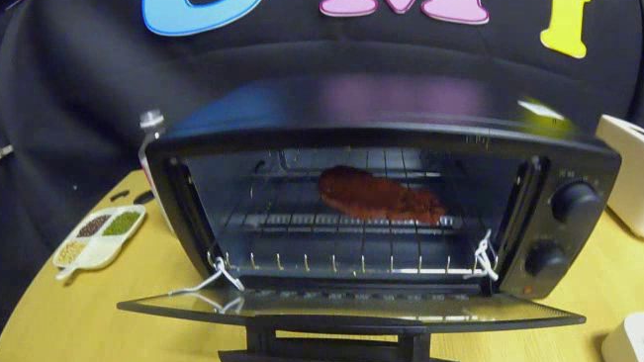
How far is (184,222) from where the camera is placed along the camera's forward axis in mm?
235

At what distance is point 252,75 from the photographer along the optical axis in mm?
665

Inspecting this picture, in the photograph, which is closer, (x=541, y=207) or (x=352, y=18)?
(x=541, y=207)

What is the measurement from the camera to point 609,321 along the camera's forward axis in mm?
201

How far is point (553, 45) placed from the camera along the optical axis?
0.579 metres

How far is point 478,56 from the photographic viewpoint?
61.8cm

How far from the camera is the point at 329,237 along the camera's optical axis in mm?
339

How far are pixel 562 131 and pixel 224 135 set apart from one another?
0.225 metres

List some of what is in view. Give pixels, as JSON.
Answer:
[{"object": "toaster oven", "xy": [370, 217]}]

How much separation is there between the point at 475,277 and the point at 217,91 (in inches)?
25.92

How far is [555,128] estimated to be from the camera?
18.7 cm

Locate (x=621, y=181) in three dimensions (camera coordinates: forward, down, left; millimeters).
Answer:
(368, -44, -484)

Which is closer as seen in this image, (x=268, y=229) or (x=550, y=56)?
(x=268, y=229)

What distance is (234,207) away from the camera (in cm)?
31.4

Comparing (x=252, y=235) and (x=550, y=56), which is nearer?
(x=252, y=235)

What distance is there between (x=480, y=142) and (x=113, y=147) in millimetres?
827

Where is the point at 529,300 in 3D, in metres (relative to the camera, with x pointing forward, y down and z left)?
(0.232, 0.115, -0.190)

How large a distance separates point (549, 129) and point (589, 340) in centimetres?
22.8
